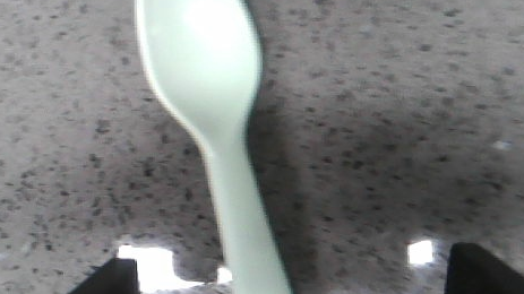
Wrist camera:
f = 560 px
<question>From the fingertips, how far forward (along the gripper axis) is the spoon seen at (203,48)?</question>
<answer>Looking down the gripper's axis, the fingertips are behind the spoon seen at (203,48) by 64 mm.</answer>
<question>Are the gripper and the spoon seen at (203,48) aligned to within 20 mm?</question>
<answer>No</answer>
